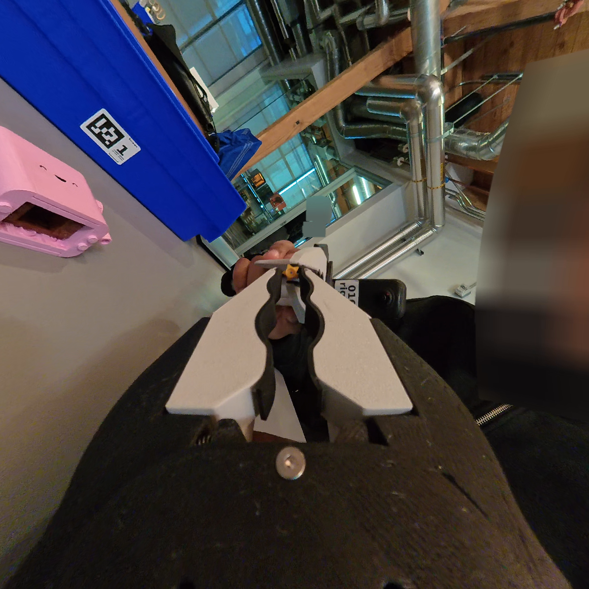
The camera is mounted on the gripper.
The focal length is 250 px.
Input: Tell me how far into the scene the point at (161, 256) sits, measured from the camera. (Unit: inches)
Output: That's 10.4 in.
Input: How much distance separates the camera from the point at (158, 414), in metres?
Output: I'd say 0.062 m.
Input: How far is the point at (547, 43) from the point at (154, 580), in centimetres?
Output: approx 352.3 cm
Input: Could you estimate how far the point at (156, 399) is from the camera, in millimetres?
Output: I'd estimate 66 mm.
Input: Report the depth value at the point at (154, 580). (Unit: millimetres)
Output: It's about 37 mm away.
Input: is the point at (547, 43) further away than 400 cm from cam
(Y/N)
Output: N
